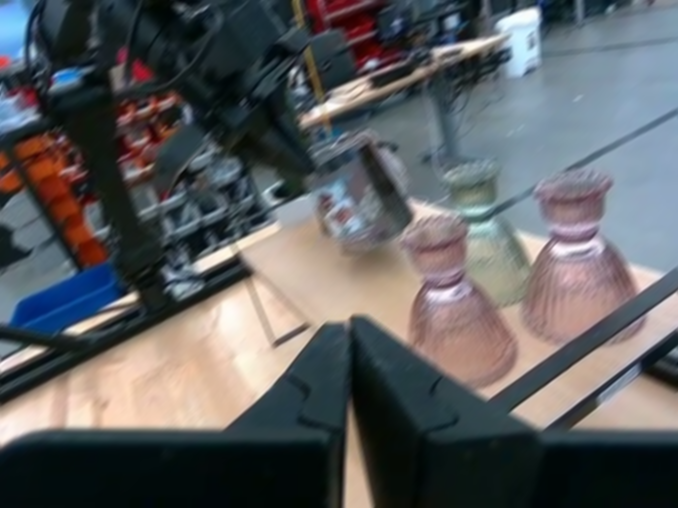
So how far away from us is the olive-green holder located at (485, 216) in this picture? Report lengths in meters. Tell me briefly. Looks like 0.33 m.
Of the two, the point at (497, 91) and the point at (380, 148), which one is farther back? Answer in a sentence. My answer is the point at (497, 91).
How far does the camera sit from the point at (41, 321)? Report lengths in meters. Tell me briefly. Depth: 1.97 m.
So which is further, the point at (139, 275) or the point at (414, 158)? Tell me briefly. The point at (414, 158).
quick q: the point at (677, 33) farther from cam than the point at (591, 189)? Yes.
